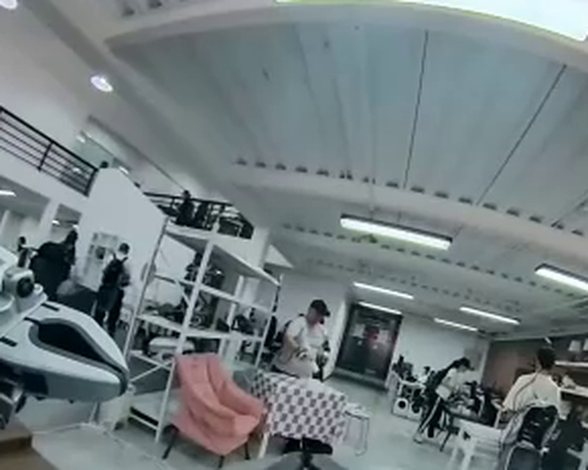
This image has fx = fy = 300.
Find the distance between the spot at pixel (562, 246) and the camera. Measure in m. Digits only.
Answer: 3.01
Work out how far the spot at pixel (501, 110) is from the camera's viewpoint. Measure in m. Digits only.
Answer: 2.08
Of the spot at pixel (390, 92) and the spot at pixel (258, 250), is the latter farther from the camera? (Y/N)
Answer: Y
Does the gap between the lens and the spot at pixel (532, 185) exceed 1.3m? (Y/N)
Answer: Y
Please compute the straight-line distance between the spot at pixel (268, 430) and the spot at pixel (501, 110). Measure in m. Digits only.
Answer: 3.77
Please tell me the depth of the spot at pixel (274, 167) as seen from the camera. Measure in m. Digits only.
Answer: 4.23
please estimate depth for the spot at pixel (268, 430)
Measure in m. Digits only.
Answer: 2.91
